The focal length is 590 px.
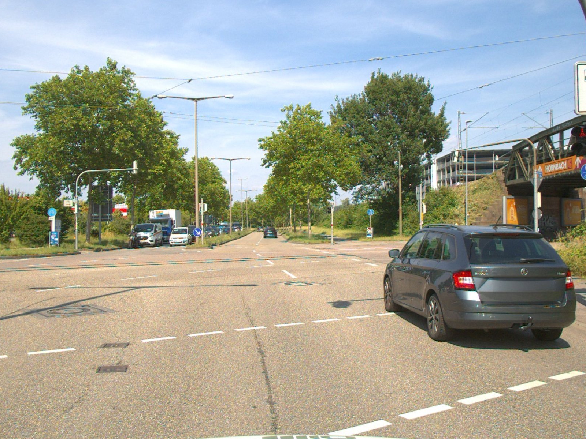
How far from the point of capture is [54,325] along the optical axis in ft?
28.3

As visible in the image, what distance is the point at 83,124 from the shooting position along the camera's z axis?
41.4 metres

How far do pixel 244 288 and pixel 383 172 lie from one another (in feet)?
164

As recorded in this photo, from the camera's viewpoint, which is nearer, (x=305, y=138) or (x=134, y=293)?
(x=134, y=293)

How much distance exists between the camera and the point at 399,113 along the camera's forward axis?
2450 inches

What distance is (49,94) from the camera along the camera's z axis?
4264cm

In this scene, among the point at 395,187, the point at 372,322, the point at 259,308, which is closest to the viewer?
the point at 372,322

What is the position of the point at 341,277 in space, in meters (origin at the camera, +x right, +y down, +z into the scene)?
(1.35, 1.52, 16.32)

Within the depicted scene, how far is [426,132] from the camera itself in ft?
207

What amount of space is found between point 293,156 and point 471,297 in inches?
2150

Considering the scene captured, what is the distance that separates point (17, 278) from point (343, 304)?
33.6ft

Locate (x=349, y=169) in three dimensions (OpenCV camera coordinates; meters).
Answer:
(5.31, -4.40, 55.25)

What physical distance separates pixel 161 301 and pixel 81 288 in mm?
3190

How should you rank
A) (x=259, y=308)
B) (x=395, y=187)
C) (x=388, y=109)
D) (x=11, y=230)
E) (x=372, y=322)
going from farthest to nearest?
(x=395, y=187) → (x=388, y=109) → (x=11, y=230) → (x=259, y=308) → (x=372, y=322)

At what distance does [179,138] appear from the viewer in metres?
60.9

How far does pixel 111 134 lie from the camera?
143 ft

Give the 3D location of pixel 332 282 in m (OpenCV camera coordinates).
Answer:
(0.99, 1.53, 14.91)

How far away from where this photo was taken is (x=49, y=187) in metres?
45.6

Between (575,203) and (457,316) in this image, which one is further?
(575,203)

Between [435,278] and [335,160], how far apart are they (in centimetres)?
4935

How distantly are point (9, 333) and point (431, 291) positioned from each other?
5806mm

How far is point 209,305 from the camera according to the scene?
10725mm

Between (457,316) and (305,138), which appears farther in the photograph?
(305,138)
